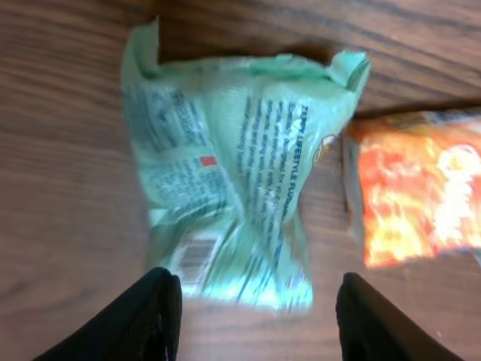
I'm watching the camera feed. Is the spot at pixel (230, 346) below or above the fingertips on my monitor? below
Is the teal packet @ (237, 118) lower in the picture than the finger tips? no
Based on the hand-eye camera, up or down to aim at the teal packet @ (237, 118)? up
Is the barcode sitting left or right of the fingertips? left
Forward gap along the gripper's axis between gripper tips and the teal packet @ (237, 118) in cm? about 2 cm
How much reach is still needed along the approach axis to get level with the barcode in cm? about 5 cm
